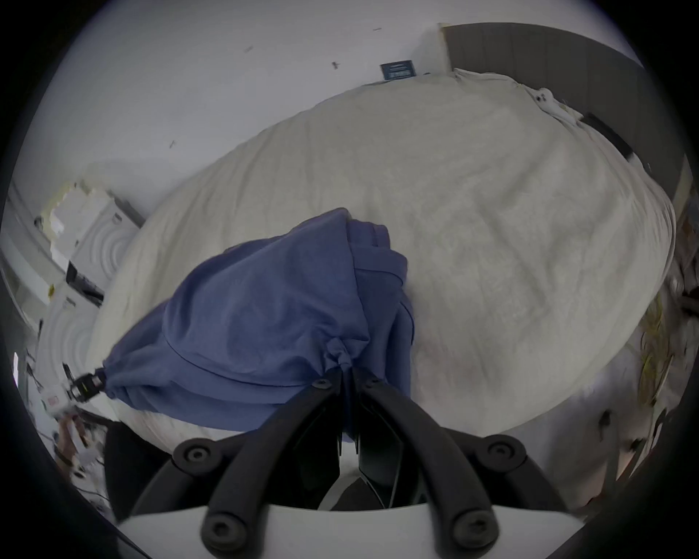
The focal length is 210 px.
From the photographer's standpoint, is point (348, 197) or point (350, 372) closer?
point (350, 372)

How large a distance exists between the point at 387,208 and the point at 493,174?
136 millimetres

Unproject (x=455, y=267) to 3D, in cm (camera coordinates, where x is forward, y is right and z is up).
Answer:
(14.3, 7.9, 1.0)

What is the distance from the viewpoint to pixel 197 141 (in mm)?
775

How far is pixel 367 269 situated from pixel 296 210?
16.2 centimetres

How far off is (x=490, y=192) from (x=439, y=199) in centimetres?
5.7

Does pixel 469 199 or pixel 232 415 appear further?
pixel 469 199

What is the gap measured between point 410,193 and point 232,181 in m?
0.429

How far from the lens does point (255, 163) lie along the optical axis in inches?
16.78

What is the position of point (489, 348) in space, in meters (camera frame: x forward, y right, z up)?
(0.107, 0.088, -0.043)

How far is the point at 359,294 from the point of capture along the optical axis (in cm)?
12.2

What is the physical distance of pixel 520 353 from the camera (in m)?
0.097

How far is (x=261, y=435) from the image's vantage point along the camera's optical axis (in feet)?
0.165

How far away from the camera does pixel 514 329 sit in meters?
0.106

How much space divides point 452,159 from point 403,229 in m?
0.137

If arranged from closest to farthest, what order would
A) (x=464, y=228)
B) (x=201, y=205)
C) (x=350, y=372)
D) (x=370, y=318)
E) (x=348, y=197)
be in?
(x=350, y=372) < (x=370, y=318) < (x=464, y=228) < (x=348, y=197) < (x=201, y=205)

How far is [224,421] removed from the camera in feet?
0.397

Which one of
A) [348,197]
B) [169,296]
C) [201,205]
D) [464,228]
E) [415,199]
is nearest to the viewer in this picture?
[464,228]

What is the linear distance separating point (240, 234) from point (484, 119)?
459 mm

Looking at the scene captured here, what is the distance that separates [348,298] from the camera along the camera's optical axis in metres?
0.118

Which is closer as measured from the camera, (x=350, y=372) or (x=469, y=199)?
(x=350, y=372)

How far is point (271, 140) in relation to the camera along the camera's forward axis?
0.528 metres

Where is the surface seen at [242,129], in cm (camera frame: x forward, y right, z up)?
(81.2, -57.1, 80.0)
